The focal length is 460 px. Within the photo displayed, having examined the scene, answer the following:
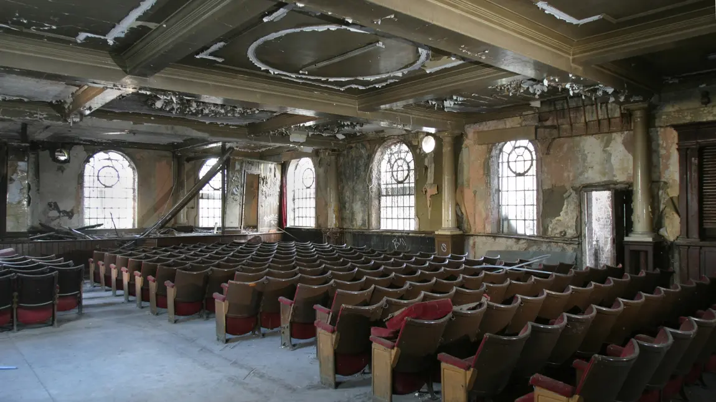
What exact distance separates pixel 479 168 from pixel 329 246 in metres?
3.77

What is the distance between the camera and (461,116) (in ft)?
33.4

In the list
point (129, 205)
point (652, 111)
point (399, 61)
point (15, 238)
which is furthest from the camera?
point (129, 205)

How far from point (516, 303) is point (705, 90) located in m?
5.97

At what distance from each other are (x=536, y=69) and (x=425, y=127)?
168 inches

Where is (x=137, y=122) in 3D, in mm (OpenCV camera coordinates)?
(-4545, -1613, 9555)

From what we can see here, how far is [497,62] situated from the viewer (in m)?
5.18

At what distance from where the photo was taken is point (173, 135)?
1228 cm

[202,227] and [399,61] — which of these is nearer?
[399,61]

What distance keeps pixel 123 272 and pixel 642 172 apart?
870cm

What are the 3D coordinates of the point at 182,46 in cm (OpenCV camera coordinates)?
(-181, -159, 477)

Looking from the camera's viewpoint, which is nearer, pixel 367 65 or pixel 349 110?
pixel 367 65

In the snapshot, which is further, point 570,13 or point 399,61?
point 399,61

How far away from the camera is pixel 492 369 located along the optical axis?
295 cm

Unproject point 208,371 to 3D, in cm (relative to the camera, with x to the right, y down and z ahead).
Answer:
(-144, 163, 444)

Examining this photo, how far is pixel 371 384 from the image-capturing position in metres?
3.98

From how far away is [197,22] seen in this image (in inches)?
170

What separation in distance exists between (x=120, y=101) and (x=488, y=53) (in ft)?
21.7

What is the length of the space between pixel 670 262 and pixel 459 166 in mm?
4609

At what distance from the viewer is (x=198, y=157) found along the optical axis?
14969 millimetres

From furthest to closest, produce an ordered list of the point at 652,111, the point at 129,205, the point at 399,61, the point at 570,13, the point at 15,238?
the point at 129,205
the point at 15,238
the point at 652,111
the point at 399,61
the point at 570,13

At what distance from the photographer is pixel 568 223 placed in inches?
349

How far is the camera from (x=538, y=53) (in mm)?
5211
